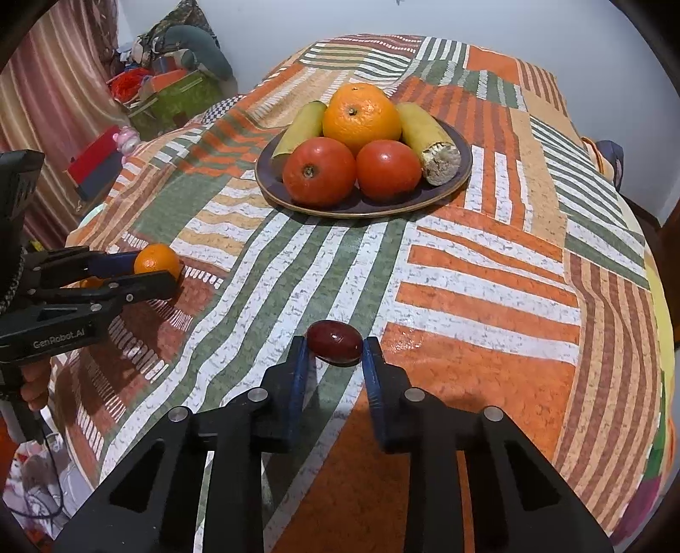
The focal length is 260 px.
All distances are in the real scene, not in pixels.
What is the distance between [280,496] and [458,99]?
0.446 metres

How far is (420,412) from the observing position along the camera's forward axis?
68 mm

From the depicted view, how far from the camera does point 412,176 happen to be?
0.158 m

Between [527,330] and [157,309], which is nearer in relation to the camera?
[527,330]

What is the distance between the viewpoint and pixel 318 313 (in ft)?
0.460

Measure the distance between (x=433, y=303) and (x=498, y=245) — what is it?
0.069 metres

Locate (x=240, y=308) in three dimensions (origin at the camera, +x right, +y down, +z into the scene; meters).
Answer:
(-0.055, 0.015, 0.150)

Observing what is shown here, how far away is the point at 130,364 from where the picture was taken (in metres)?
0.129

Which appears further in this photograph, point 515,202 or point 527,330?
point 515,202

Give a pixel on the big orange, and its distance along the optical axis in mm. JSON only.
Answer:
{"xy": [361, 113], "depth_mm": 172}

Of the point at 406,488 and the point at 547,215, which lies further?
the point at 547,215

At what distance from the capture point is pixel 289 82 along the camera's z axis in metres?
0.335

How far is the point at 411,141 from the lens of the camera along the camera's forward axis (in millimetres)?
178

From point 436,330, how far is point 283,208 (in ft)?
0.464

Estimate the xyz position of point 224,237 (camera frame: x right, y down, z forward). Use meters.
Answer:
(-0.084, -0.035, 0.189)

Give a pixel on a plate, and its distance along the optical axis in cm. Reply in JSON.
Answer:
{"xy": [463, 160], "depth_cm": 17.9}

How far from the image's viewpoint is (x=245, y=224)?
193mm

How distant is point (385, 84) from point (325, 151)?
29.1cm

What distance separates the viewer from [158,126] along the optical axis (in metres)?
1.041

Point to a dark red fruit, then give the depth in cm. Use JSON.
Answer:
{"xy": [335, 341], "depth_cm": 11.6}
